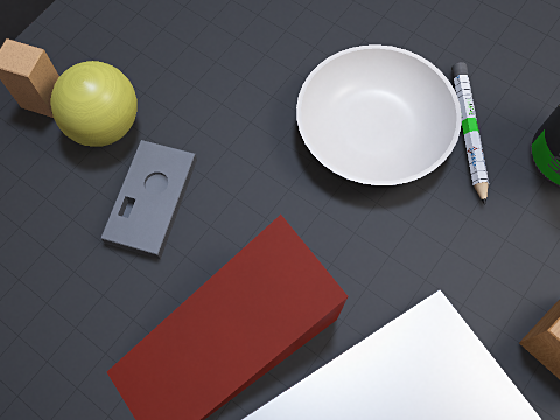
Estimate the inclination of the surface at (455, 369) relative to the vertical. About 90°.
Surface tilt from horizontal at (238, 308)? About 24°.
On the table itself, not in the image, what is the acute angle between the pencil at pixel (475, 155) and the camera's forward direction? About 4°.
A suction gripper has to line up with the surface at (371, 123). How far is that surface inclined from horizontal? About 0°.
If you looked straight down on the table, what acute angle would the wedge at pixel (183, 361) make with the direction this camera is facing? About 51°.
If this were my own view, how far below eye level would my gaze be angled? About 68°.
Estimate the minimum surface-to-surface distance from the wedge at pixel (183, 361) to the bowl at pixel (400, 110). About 0.05 meters.
